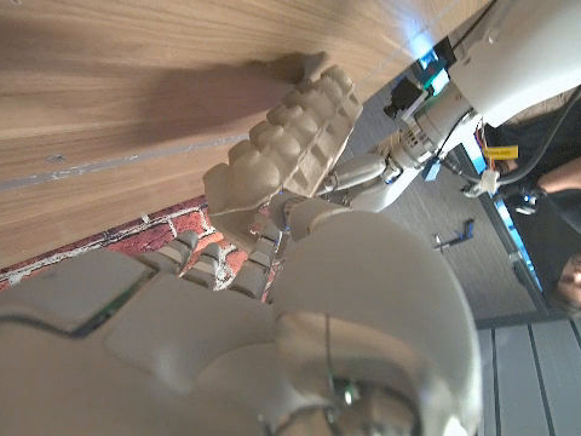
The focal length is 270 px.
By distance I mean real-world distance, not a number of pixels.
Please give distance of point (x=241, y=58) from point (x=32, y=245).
Close to 0.414 m.

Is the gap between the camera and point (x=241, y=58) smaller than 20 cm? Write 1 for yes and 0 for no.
0

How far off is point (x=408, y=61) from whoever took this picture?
Somewhere near 0.745 m.

